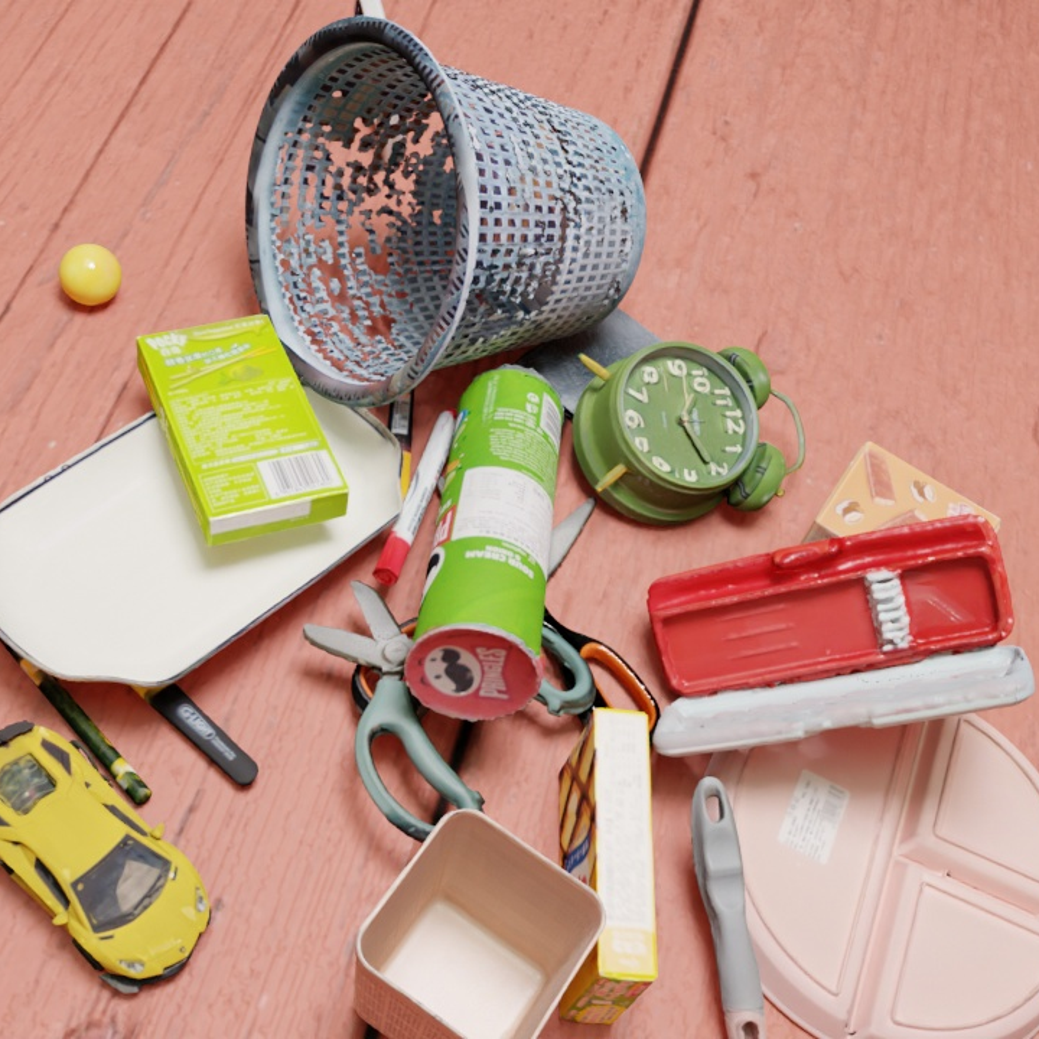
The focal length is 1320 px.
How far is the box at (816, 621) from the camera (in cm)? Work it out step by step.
Opposite edges: (661, 665), (1012, 606)
Real size across the view ≈ 19.5 cm
Size in pixels = √((1012 − 661)² + (665 − 606)²) = 356 px
Distance = focal length × real size ÷ size in pixels = 1320 × 19.5 ÷ 356 = 72.3 cm
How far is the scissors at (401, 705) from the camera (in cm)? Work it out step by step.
Opposite edges: (371, 799), (553, 629)
Real size across the view ≈ 13.7 cm
Size in pixels = √((553 − 371)² + (799 − 629)²) = 249 px
Distance = focal length × real size ÷ size in pixels = 1320 × 13.7 ÷ 249 = 72.6 cm
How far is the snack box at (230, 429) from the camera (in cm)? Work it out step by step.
Opposite edges: (204, 324), (282, 530)
Real size across the view ≈ 13.3 cm
Size in pixels = √((282 − 204)² + (530 − 324)²) = 220 px
Distance = focal length × real size ÷ size in pixels = 1320 × 13.3 ÷ 220 = 79.8 cm
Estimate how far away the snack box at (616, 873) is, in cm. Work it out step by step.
Opposite edges: (610, 708), (606, 1024)
Real size across the view ≈ 16.4 cm
Size in pixels = √((610 − 606)² + (1024 − 708)²) = 316 px
Distance = focal length × real size ÷ size in pixels = 1320 × 16.4 ÷ 316 = 68.5 cm
